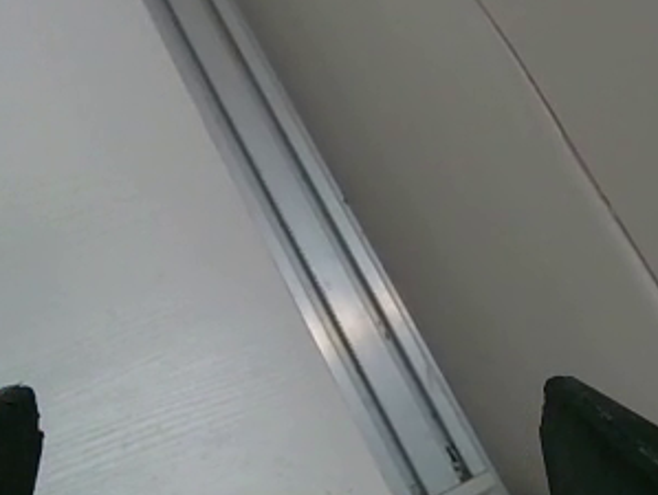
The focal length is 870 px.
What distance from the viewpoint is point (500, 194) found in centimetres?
45.8

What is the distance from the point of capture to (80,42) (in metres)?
0.54

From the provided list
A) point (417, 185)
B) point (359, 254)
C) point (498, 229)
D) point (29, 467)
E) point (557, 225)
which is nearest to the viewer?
point (29, 467)

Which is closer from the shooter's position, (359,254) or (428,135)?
(428,135)

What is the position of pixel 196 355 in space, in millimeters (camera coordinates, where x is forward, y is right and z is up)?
(471, -72, -59)

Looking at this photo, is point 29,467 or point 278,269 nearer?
point 29,467

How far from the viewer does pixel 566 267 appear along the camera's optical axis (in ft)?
1.42

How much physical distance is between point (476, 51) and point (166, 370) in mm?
232

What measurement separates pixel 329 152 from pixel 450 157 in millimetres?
114

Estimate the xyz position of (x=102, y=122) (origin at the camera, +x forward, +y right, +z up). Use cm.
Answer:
(52.3, -13.6, 7.5)

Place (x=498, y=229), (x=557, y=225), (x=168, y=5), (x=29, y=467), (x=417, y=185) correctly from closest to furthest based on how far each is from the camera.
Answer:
(x=29, y=467)
(x=557, y=225)
(x=498, y=229)
(x=417, y=185)
(x=168, y=5)

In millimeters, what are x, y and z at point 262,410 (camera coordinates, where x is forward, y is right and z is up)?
(466, -36, -88)

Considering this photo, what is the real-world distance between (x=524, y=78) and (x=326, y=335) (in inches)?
7.27

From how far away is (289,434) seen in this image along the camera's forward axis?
46.3cm

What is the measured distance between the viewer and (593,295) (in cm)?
42.2

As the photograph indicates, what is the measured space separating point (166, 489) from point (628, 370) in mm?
235

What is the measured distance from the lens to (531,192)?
44.0 centimetres

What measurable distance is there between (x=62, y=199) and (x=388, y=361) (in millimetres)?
211

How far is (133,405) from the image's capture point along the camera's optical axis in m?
0.45

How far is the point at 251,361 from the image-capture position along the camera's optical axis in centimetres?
47.7

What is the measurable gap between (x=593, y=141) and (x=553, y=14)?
2.39 inches

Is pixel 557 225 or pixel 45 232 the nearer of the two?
pixel 557 225

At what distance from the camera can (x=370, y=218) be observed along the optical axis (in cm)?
55.1
